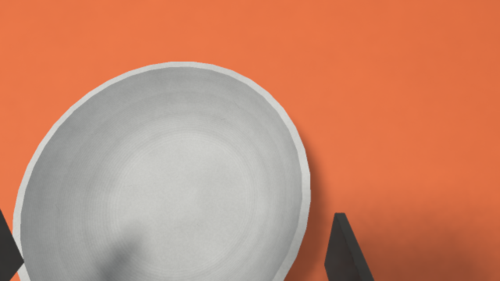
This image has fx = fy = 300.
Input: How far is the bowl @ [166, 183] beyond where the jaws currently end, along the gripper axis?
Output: 0.053 m
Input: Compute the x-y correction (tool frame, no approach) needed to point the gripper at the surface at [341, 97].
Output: right: 0.074 m and up: 0.015 m
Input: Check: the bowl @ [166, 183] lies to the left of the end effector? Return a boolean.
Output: true
